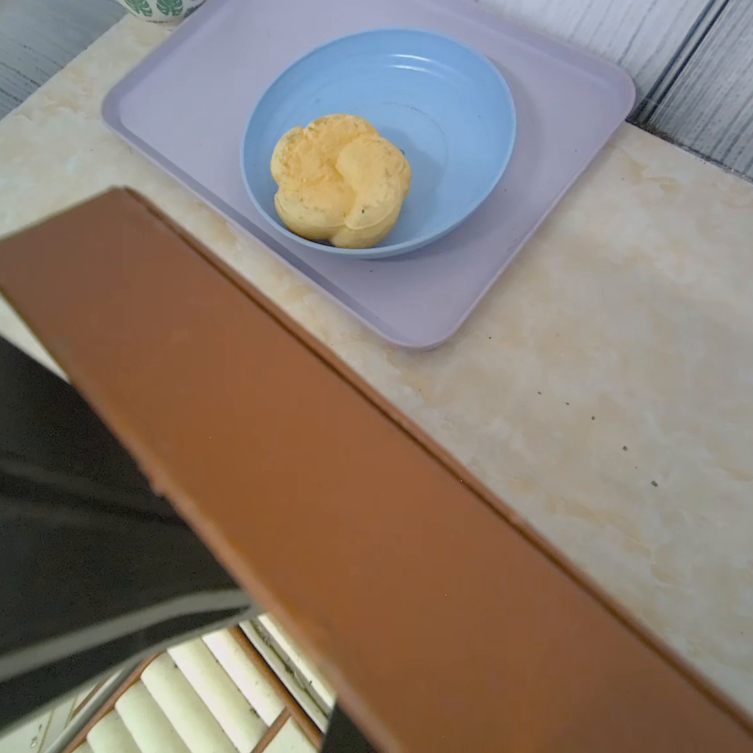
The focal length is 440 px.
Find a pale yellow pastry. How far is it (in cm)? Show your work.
Location: (339, 172)
Endpoints: (271, 161), (405, 196)
Size in pixels = √((405 - 271)² + (196 - 161)²) = 138 px
Physical size ≈ 9.5 cm
Distance = focal length · physical size / size in pixels = 440 · 9.5 / 138 = 30.3 cm
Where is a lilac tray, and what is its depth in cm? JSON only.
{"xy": [183, 102], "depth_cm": 38.2}
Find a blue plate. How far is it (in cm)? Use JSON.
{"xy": [409, 79], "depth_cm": 34.4}
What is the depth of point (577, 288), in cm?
28.5
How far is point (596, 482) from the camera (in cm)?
24.9
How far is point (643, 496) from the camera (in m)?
0.243
